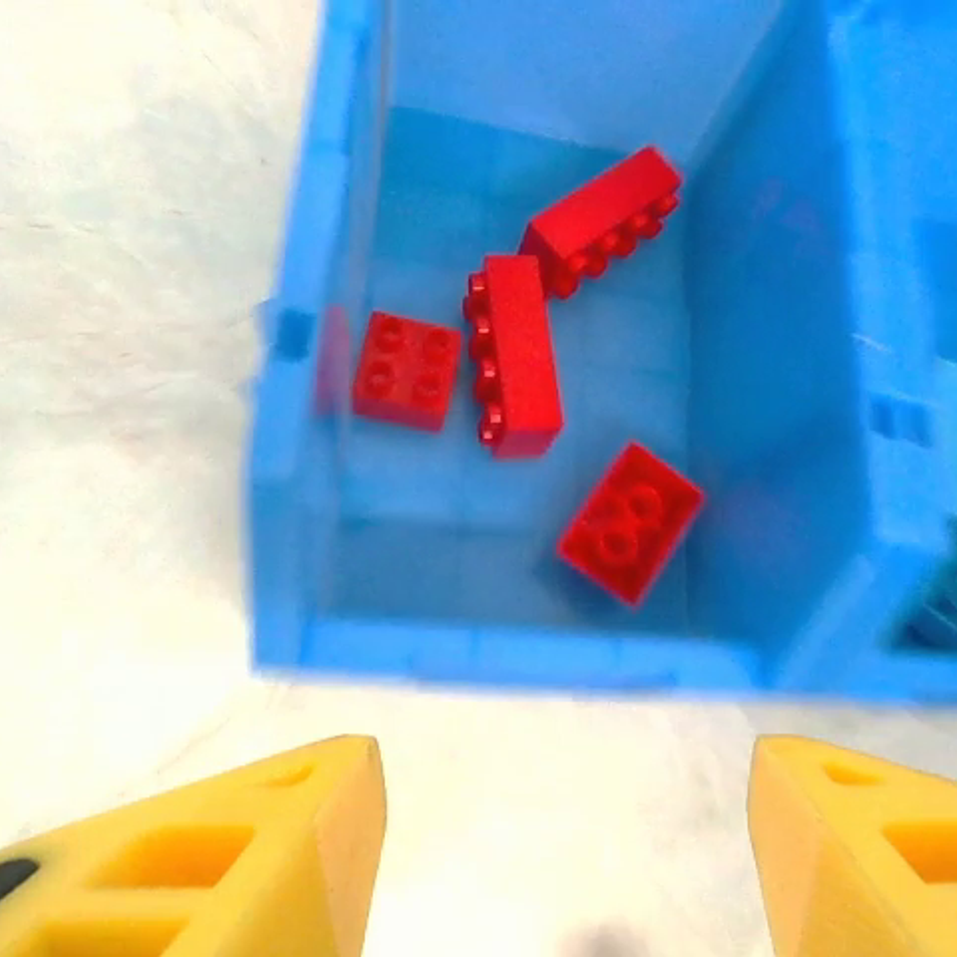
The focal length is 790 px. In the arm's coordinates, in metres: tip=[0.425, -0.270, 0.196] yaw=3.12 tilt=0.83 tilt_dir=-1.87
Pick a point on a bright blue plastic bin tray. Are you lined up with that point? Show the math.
Bright blue plastic bin tray: at (513, 648)
Where the gripper would land if lowered vertically: (412, 762)
Error right in the picture ≈ 0.019 m
Error up in the picture ≈ 0.028 m
Picture right, in the arm's axes = (cos(yaw), sin(yaw)) = (cos(3.12), sin(3.12)) = (-1.000, 0.022)
Picture up, in the arm's axes = (-sin(yaw), cos(yaw)) = (-0.022, -1.000)
Move = error right · picture right + error up · picture up = 0.019 · (-1.000, 0.022) + 0.028 · (-0.022, -1.000) = (-0.020, -0.028) m
Target = tip + move = (0.425, -0.270) + (-0.020, -0.028) = (0.405, -0.298) m
Length of the move = √((-0.020)² + (-0.028)²) = 0.034 m
Lined up (within 0.02 m)? 0.034 ≥ 0.02, so no
